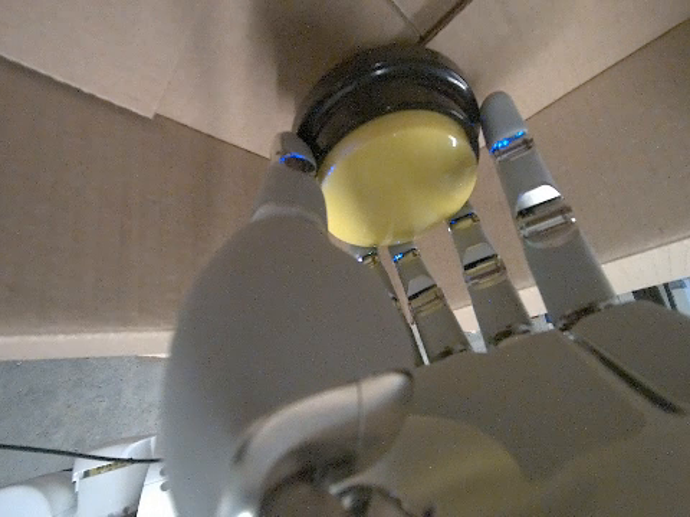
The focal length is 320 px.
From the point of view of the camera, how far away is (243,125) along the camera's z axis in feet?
0.566

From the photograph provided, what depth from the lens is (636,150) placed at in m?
0.158

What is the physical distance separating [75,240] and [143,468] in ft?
1.028

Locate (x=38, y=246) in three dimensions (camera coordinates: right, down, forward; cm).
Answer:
(-10.1, -0.3, 11.5)

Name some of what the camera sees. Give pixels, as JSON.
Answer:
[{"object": "button", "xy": [391, 175]}]

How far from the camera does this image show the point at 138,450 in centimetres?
34.7

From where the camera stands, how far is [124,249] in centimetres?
13.2

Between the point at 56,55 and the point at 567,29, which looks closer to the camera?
the point at 56,55

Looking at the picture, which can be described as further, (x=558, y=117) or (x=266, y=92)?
(x=558, y=117)

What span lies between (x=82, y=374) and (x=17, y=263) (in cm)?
122.5

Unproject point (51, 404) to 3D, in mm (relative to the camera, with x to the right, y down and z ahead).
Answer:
(-859, 397, 990)

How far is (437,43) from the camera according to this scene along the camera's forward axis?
14.4 cm

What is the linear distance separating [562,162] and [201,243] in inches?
7.99

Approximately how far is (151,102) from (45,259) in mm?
74

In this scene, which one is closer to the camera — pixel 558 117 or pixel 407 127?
pixel 407 127

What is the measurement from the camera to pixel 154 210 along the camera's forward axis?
144 millimetres

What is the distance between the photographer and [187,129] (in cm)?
16.8

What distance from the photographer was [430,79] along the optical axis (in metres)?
0.111
